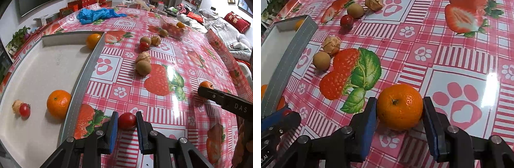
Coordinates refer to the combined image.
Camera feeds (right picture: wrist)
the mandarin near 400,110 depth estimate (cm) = 9.9
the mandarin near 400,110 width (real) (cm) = 3.4
